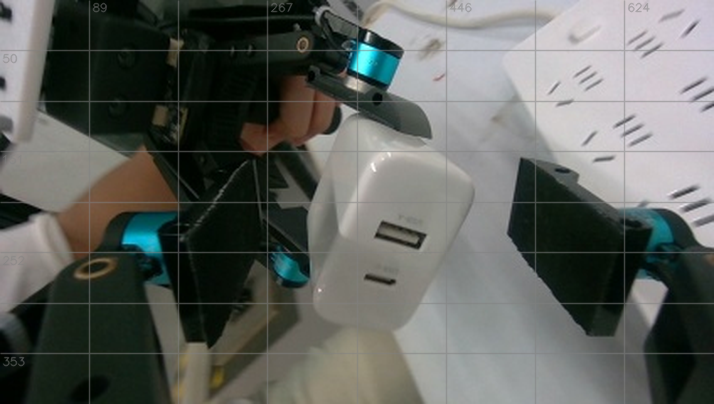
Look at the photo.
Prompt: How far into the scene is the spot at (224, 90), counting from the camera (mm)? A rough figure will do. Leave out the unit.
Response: 155

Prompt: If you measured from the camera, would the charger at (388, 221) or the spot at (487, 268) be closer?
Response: charger at (388, 221)

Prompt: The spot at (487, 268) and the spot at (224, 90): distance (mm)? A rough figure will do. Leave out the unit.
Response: 161

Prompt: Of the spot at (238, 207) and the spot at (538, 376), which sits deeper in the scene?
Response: spot at (538, 376)

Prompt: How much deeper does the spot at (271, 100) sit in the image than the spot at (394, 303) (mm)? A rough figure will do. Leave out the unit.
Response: 97

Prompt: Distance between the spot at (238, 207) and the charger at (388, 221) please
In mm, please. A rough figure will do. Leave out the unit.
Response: 39

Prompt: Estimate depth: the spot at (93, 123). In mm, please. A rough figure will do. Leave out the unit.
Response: 137

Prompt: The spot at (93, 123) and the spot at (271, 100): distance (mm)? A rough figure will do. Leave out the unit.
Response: 81

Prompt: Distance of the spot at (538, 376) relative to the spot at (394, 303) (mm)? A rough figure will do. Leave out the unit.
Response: 107

